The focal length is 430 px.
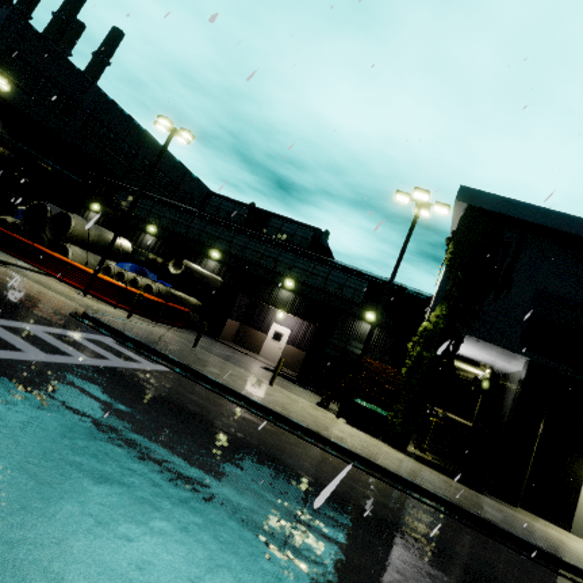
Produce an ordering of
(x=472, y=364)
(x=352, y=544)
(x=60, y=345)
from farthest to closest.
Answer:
(x=472, y=364) > (x=60, y=345) > (x=352, y=544)

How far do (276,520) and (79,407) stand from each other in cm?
397

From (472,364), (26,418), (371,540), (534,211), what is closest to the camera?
(26,418)

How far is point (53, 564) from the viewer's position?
14.2 feet

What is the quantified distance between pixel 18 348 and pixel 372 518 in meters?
8.34

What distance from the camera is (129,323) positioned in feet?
62.1

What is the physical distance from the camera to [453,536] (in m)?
10.2

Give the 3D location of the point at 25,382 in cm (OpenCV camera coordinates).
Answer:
(-474, 156, 836)

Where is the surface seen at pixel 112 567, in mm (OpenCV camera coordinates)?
(-1687, 2608, 4622)

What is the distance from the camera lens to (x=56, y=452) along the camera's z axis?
249 inches

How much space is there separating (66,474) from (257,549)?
2.60 metres

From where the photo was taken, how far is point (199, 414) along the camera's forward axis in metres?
11.1

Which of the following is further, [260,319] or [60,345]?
[260,319]

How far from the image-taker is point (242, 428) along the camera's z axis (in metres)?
11.6

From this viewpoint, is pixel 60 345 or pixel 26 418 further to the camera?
pixel 60 345

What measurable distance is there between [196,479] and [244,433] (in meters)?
3.79

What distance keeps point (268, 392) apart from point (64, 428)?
399 inches

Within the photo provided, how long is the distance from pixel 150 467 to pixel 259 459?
3.07 metres

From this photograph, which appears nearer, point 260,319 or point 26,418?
point 26,418

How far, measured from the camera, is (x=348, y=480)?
35.8 ft

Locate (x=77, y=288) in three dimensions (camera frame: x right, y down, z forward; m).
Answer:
(-10.95, -0.27, 23.32)

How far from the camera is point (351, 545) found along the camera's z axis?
738 centimetres

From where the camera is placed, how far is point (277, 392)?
1780 centimetres
